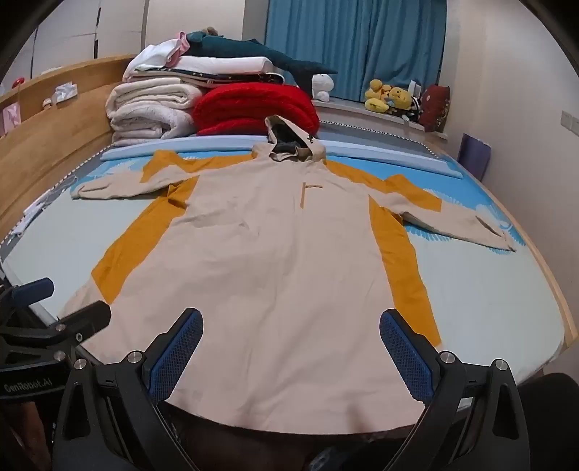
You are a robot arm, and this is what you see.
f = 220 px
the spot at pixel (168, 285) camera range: 31.5 centimetres
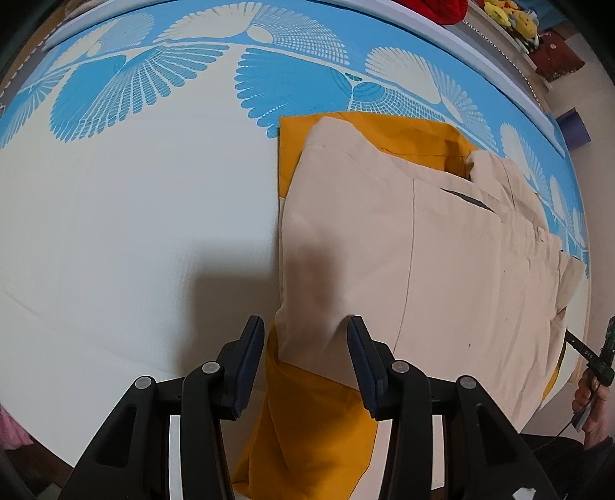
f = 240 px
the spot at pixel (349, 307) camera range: 11.9 centimetres
